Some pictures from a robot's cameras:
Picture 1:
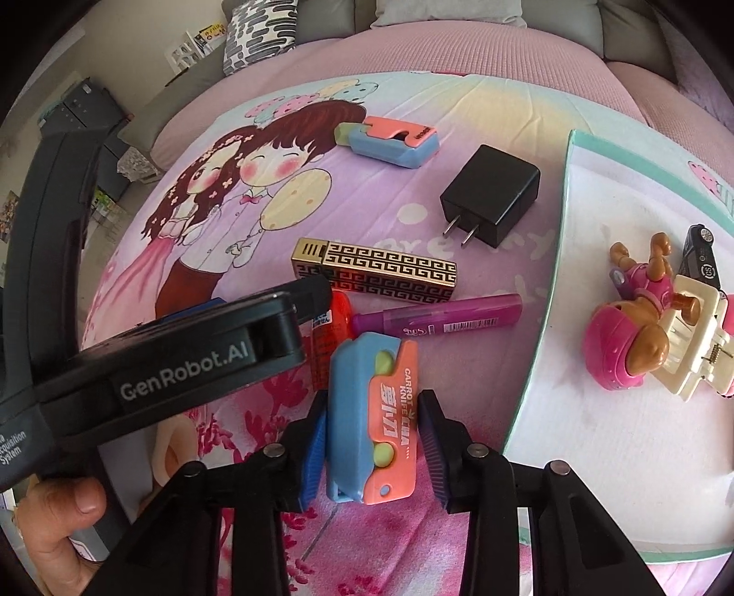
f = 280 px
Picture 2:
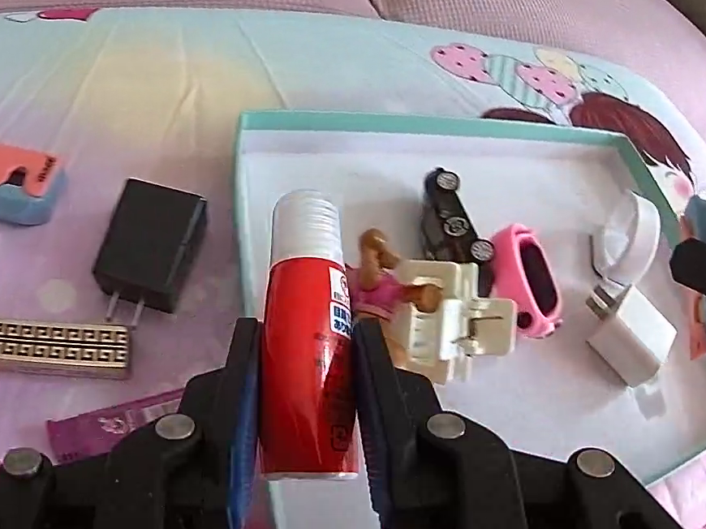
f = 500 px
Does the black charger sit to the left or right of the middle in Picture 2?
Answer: left
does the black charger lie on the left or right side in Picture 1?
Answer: right
